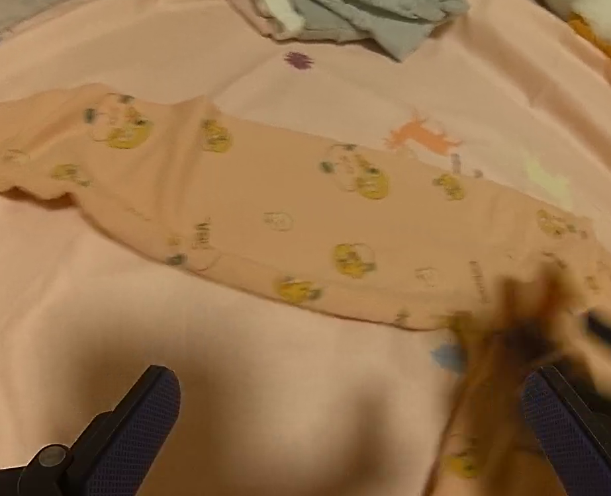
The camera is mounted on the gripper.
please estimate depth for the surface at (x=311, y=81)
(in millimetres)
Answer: The camera is 314 millimetres from the surface at (x=311, y=81).
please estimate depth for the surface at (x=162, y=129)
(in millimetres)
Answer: The camera is 241 millimetres from the surface at (x=162, y=129).
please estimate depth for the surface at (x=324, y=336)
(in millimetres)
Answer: The camera is 207 millimetres from the surface at (x=324, y=336).
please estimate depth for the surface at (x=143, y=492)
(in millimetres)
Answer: The camera is 142 millimetres from the surface at (x=143, y=492).
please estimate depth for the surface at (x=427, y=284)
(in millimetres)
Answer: The camera is 243 millimetres from the surface at (x=427, y=284).
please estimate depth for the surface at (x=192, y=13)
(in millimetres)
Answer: The camera is 316 millimetres from the surface at (x=192, y=13).
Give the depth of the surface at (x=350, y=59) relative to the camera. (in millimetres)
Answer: Roughly 351 millimetres from the viewpoint.
